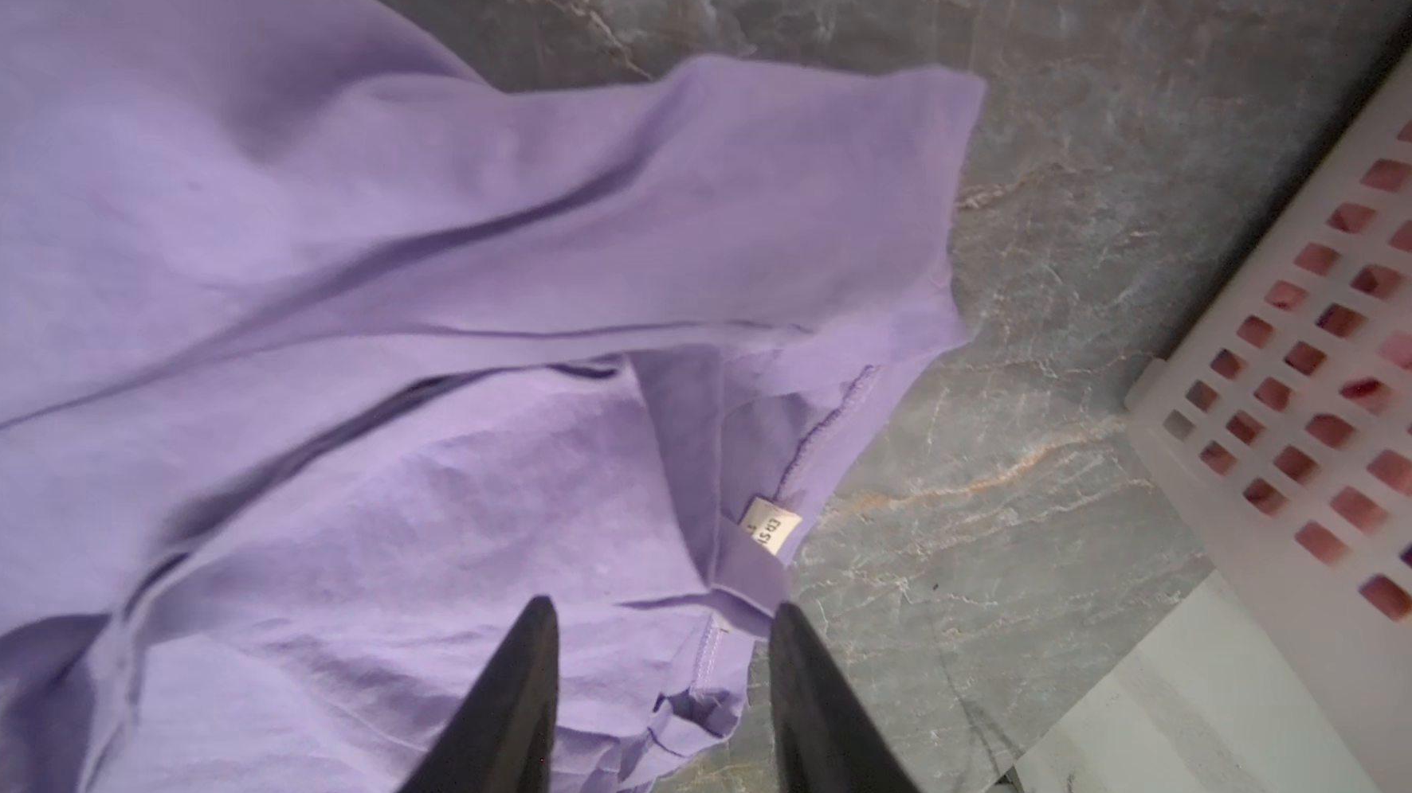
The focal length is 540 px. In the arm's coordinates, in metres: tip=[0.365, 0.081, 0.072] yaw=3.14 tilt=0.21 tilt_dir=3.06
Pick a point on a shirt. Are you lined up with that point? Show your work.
Shirt: pixel (296, 237)
Going straight down, the gripper lands at: (615, 413)
Gap right in the picture ≈ -0.057 m
Gap up in the picture ≈ 0.058 m
Picture right, in the arm's axes = (cos(yaw), sin(yaw)) = (cos(3.14), sin(3.14)) = (-1.000, 0.002)
Picture up, in the arm's axes = (-sin(yaw), cos(yaw)) = (-0.002, -1.000)
Move = gap right · picture right + gap up · picture up = -0.057 · (-1.000, 0.002) + 0.058 · (-0.002, -1.000) = (0.057, -0.058) m
New position = tip + move = (0.365, 0.081) + (0.057, -0.058) = (0.422, 0.023) m
Distance to move = √(0.057² + (-0.058)²) = 0.081 m
Lined up (within 0.02 m)? 0.081 ≥ 0.02, so no
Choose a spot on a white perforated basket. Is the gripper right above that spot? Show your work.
White perforated basket: pixel (1290, 376)
Going straight down, the gripper lands at: (615, 413)
Gap right in the picture ≈ 0.170 m
Gap up in the picture ≈ 0.015 m
Picture right, in the arm's axes = (cos(yaw), sin(yaw)) = (cos(3.14), sin(3.14)) = (-1.000, 0.002)
Picture up, in the arm's axes = (-sin(yaw), cos(yaw)) = (-0.002, -1.000)
Move = gap right · picture right + gap up · picture up = 0.170 · (-1.000, 0.002) + 0.015 · (-0.002, -1.000) = (-0.170, -0.015) m
New position = tip + move = (0.365, 0.081) + (-0.170, -0.015) = (0.195, 0.066) m
Distance to move = √((-0.170)² + (-0.015)²) = 0.171 m
Lined up (within 0.02 m)? 0.171 ≥ 0.02, so no
